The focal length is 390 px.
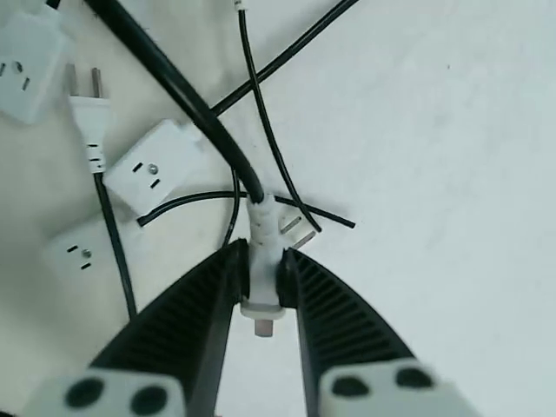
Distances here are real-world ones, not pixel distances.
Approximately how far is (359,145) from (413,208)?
52 mm

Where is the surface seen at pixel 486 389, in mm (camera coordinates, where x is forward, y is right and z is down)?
(282, 143, 130)

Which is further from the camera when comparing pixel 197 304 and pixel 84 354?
pixel 84 354

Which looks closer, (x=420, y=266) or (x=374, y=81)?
(x=374, y=81)

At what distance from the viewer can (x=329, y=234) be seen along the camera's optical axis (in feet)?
0.784

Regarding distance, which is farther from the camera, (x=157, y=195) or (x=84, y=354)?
(x=84, y=354)

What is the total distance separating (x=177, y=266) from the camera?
0.239m

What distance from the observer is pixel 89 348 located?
0.827ft

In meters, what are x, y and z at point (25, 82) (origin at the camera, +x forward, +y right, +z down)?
(0.185, -0.124, -0.059)

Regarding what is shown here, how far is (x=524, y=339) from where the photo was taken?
27.1 cm

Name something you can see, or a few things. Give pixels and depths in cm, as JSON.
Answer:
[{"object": "white plug", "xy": [261, 248], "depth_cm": 12.7}, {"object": "outlet sockets", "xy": [161, 166], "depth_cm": 20.1}]

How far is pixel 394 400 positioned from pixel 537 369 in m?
0.275

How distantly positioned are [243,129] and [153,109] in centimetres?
4.9

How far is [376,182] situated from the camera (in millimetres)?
231

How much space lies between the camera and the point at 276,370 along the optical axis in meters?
0.266

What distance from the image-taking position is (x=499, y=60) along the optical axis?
0.214 meters

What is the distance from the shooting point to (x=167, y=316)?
0.097 metres

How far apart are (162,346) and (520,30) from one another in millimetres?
233
